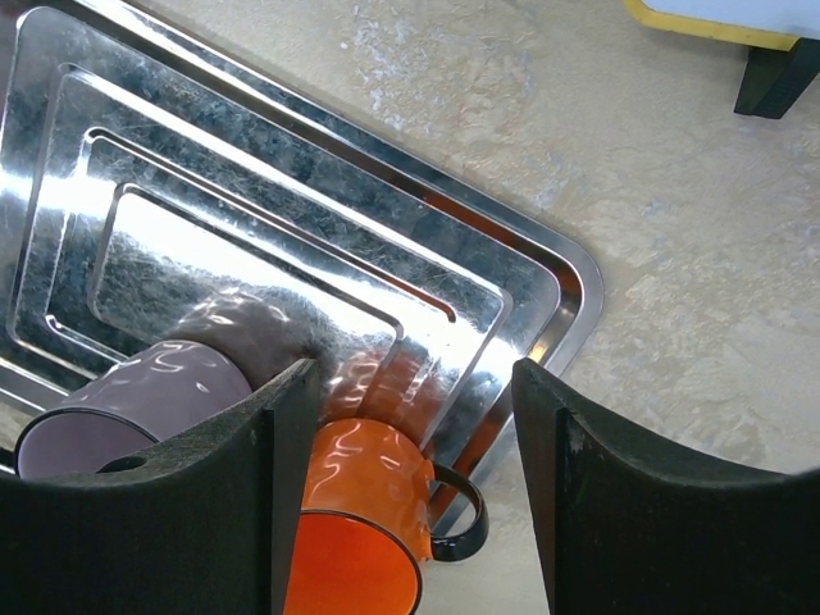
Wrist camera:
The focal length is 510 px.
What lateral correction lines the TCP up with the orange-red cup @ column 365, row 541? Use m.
Left by 0.03 meters
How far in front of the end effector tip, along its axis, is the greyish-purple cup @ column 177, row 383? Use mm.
Around 52 millimeters
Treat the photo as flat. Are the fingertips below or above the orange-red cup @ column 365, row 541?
Above
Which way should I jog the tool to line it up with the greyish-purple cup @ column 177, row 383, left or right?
Left
